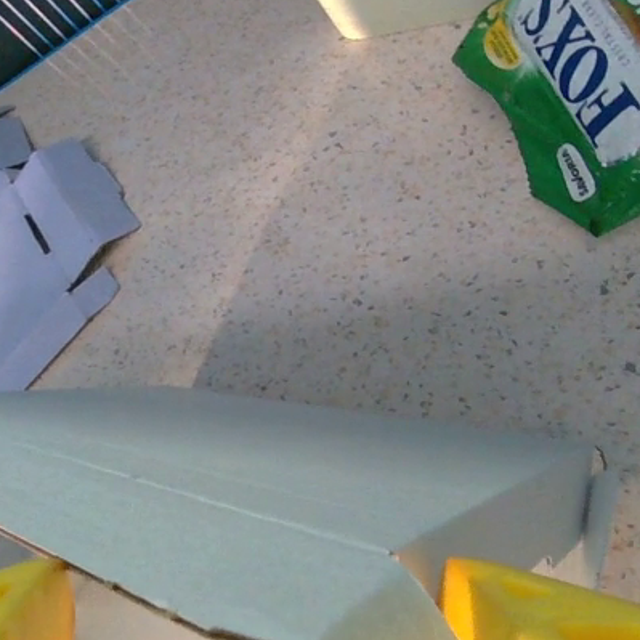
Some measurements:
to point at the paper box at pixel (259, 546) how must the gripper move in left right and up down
Right: 0.1cm, up: 1.0cm.

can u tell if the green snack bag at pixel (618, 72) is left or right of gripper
Right.

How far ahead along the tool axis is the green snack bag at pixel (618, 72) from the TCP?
Approx. 17.7cm.

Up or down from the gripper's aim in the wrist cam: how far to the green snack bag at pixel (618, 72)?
Up: 6.6cm.

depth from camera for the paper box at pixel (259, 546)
Approx. 8.8cm.

